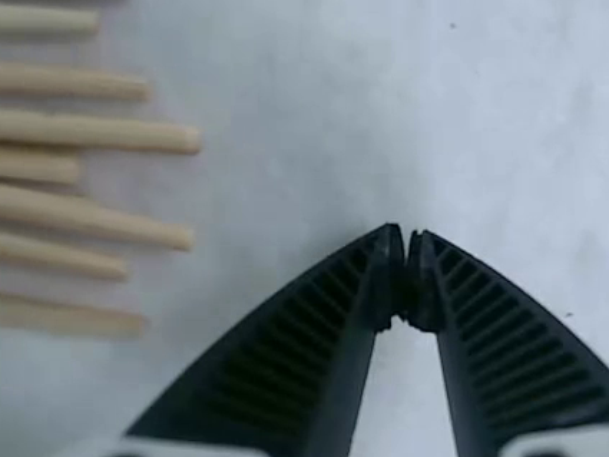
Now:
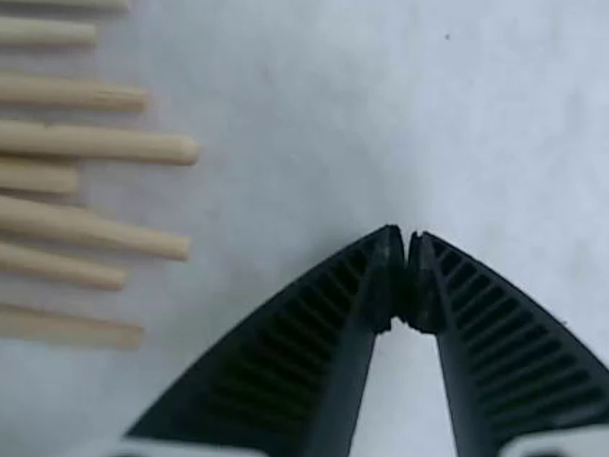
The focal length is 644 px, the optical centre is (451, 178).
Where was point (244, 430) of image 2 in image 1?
on the gripper
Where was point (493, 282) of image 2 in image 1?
on the gripper
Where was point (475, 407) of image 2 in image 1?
on the gripper
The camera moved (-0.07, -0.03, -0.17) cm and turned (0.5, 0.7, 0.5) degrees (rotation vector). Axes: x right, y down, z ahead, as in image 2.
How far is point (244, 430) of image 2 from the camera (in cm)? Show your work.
Same point in image 1: it moves with the camera, so can't triangulate
Depth by eye ~ 8.5 cm
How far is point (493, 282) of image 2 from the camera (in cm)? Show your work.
Same point in image 1: it moves with the camera, so can't triangulate
Depth by eye ~ 11.4 cm
